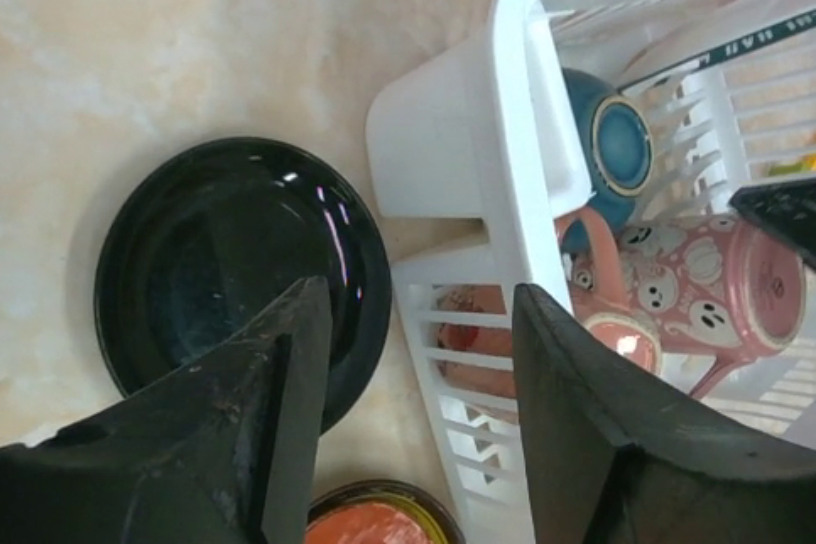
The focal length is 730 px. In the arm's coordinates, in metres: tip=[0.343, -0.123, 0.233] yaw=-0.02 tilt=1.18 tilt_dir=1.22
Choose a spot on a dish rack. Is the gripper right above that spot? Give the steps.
Dish rack: at (475, 149)
Where the gripper would land: (114, 328)
Gap right in the image: about 0.115 m
Gap up in the image: about 0.077 m
Image right, in the arm's axes = (cos(yaw), sin(yaw)) = (cos(-0.02), sin(-0.02)) = (1.000, -0.020)
Image up, in the arm's axes = (-sin(yaw), cos(yaw)) = (0.020, 1.000)
Move = gap right * image right + gap up * image up = 0.115 * (1.000, -0.020) + 0.077 * (0.020, 1.000) = (0.117, 0.075) m
Target = tip + move = (0.343, -0.123) + (0.117, 0.075) = (0.460, -0.048) m
Distance to move = sqrt(0.117^2 + 0.075^2) = 0.139 m
Lined up (within 0.02 m)? 0.139 >= 0.02, so no
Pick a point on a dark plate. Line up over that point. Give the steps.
Dark plate: at (247, 217)
Where the gripper would land: (114, 328)
Gap right in the image: about 0.059 m
Gap up in the image: about 0.055 m
Image right, in the arm's axes = (cos(yaw), sin(yaw)) = (cos(-0.02), sin(-0.02)) = (1.000, -0.020)
Image up, in the arm's axes = (-sin(yaw), cos(yaw)) = (0.020, 1.000)
Move = gap right * image right + gap up * image up = 0.059 * (1.000, -0.020) + 0.055 * (0.020, 1.000) = (0.060, 0.054) m
Target = tip + move = (0.343, -0.123) + (0.060, 0.054) = (0.403, -0.069) m
Distance to move = sqrt(0.060^2 + 0.054^2) = 0.081 m
Lined up already (within 0.02 m)? 0.081 >= 0.02, so no
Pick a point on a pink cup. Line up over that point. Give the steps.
Pink cup: at (715, 276)
Where the gripper would land: (114, 328)
Gap right in the image: about 0.292 m
Gap up in the image: about 0.035 m
Image right, in the arm's axes = (cos(yaw), sin(yaw)) = (cos(-0.02), sin(-0.02)) = (1.000, -0.020)
Image up, in the arm's axes = (-sin(yaw), cos(yaw)) = (0.020, 1.000)
Move = gap right * image right + gap up * image up = 0.292 * (1.000, -0.020) + 0.035 * (0.020, 1.000) = (0.293, 0.029) m
Target = tip + move = (0.343, -0.123) + (0.293, 0.029) = (0.636, -0.094) m
Distance to move = sqrt(0.293^2 + 0.029^2) = 0.294 m
Lined up already (within 0.02 m)? 0.294 >= 0.02, so no
